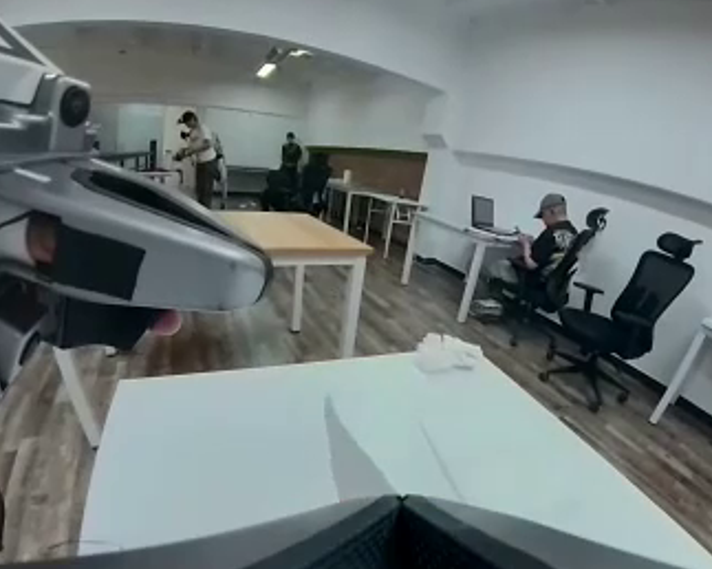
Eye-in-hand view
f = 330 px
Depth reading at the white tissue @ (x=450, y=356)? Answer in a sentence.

It's roughly 0.51 meters from the lens.

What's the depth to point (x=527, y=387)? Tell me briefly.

1.66 meters from the camera.

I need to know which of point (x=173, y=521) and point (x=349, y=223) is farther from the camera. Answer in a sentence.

Point (x=349, y=223) is the more distant one.

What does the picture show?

It shows an office-like room with tables, black chairs and a few people, seen from over a white table.

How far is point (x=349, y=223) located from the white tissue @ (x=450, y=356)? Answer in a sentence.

It comes to 4.42 meters.

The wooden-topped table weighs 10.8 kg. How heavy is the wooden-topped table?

The wooden-topped table weighs 10.8 kg.

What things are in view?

In view are tables, office chairs, a laptop, a crumpled white item, people, a ceiling light and part of a grey device.

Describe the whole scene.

A white table with a crumpled white item on it fills the foreground of a bright room with a wood-look floor, and part of a grey device is close up on the left. Behind it is a table with a wooden top, and on the right someone in a cap sits at a desk with a laptop, near an empty black office chair. More people are at the back of the room.

